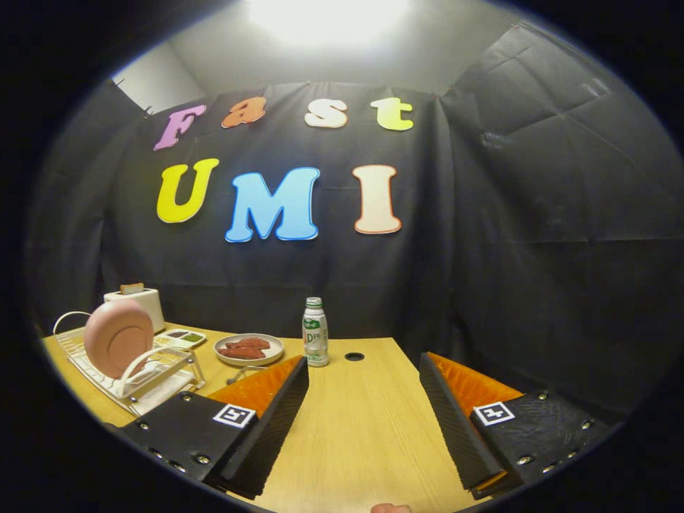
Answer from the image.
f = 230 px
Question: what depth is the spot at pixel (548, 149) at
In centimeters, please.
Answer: I'd estimate 34.4 cm.

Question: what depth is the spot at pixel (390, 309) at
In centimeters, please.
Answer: I'd estimate 79.3 cm.

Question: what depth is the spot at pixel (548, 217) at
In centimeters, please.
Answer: I'd estimate 38.7 cm.

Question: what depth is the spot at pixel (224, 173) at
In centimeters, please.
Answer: I'd estimate 79.3 cm.

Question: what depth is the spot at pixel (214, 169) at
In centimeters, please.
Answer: I'd estimate 79.2 cm.

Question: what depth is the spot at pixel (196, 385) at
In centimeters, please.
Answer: I'd estimate 34.0 cm.

